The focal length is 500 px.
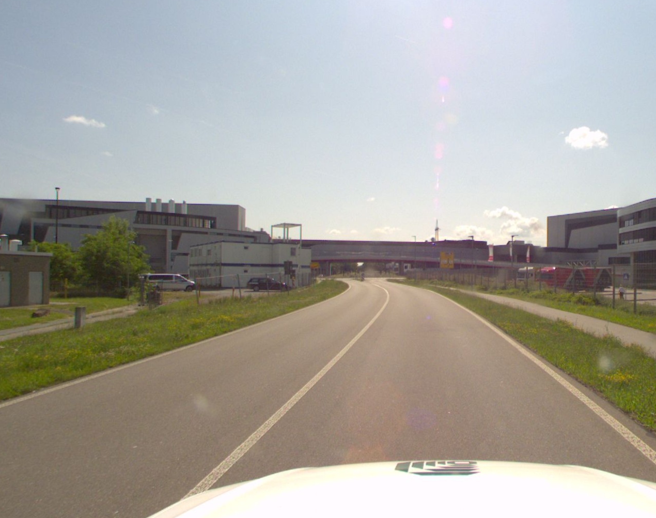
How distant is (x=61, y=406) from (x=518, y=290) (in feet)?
106

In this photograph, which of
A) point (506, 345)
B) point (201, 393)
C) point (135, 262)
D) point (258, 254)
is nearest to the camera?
point (201, 393)

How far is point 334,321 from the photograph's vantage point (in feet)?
55.2

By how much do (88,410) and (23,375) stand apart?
2721 mm

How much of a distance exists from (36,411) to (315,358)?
166 inches

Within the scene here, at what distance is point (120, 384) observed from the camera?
8039 mm

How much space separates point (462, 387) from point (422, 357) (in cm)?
238

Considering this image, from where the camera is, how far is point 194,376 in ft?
26.8

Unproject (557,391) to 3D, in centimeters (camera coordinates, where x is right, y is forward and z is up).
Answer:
(296, 597, -169)

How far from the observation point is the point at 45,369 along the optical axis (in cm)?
912

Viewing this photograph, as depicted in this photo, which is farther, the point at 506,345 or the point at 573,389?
the point at 506,345

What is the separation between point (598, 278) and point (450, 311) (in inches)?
371

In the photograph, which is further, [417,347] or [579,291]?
[579,291]

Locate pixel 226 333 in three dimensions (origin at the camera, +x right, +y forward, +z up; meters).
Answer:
(-2.52, 14.12, -1.99)

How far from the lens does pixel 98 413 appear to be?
6.46 meters

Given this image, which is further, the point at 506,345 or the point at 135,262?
the point at 135,262

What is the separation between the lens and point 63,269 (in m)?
51.6

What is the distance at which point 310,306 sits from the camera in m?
24.7

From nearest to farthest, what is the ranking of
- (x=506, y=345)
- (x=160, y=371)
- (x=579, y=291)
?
(x=160, y=371), (x=506, y=345), (x=579, y=291)

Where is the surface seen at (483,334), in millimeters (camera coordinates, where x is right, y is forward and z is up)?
(3857, 11735, -1839)

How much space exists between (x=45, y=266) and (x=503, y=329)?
3323cm

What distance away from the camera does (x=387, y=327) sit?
1425 cm

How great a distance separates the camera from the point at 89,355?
33.0 ft
